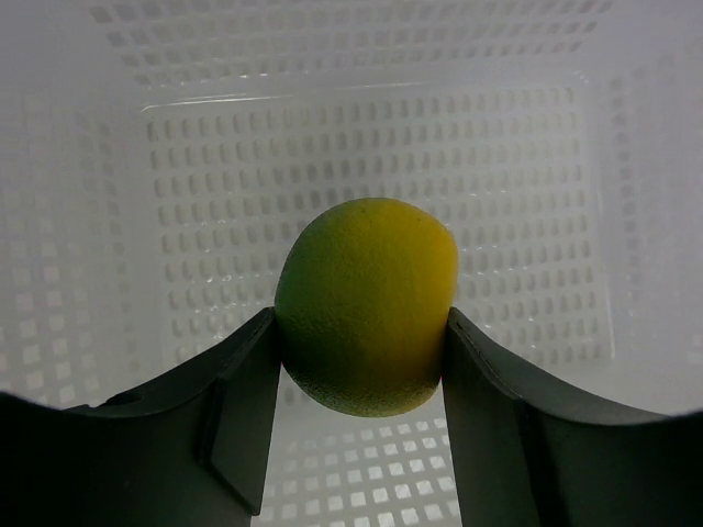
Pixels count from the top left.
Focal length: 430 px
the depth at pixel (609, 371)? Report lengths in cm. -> About 26.3 centimeters
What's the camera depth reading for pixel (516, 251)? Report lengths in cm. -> About 25.7 centimeters
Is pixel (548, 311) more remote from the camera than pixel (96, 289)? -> Yes
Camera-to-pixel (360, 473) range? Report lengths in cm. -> About 20.9 centimeters
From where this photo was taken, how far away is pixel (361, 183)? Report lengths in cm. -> About 24.8 centimeters
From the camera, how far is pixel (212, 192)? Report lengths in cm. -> About 24.1 centimeters
